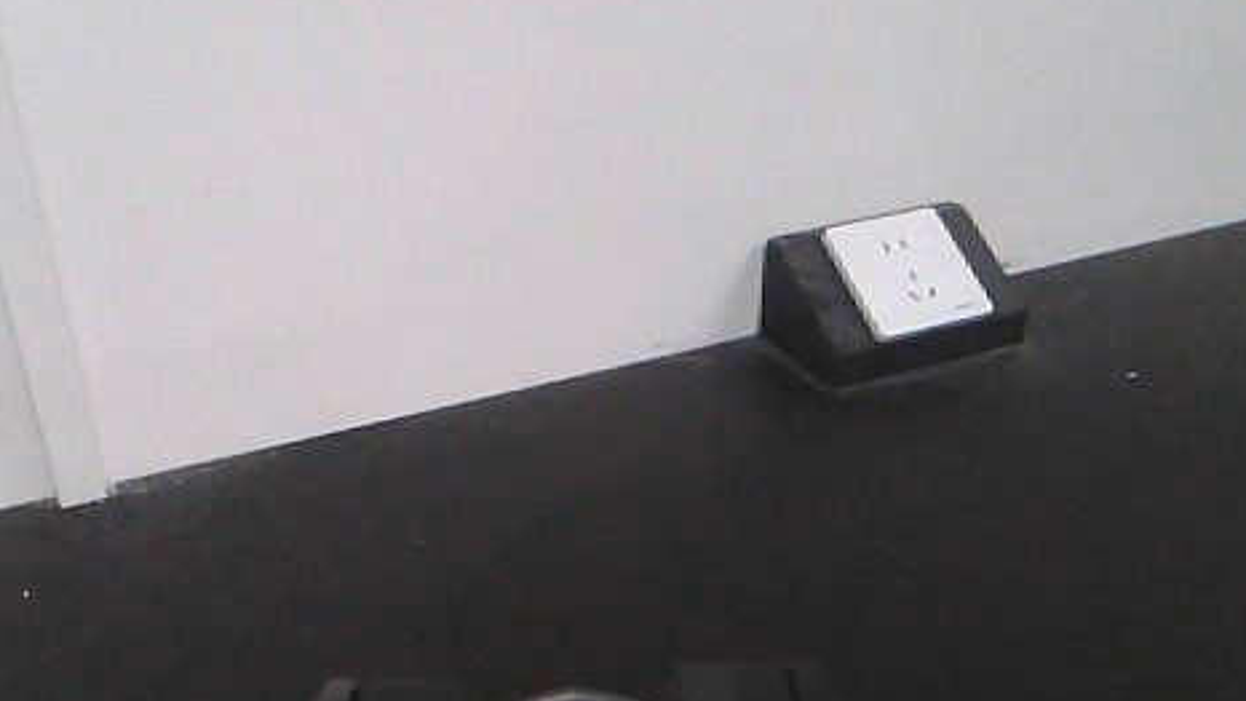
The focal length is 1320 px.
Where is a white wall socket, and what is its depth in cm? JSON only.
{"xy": [907, 276], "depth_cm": 83.4}
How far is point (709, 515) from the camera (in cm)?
69.4
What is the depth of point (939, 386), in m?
0.81
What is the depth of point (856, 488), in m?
0.71
